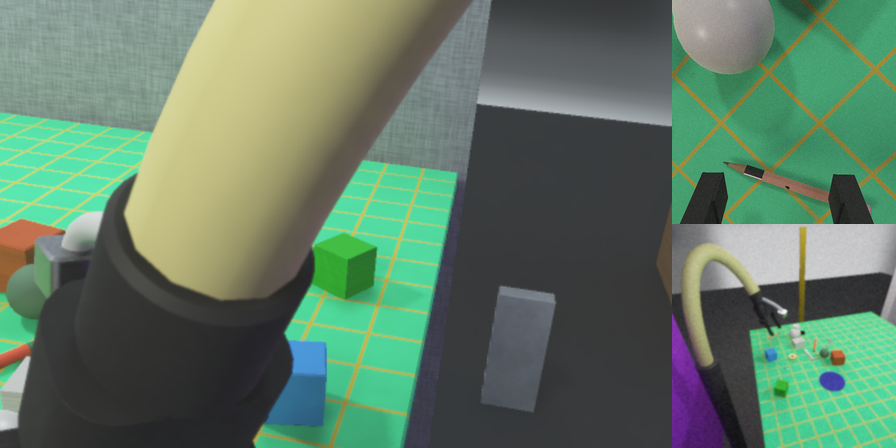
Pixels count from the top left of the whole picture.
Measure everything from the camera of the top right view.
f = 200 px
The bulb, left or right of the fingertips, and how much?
That's 2.3 cm left.
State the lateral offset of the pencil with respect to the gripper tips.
I'd say 0.3 cm right.
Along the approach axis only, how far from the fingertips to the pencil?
It's 1.6 cm.
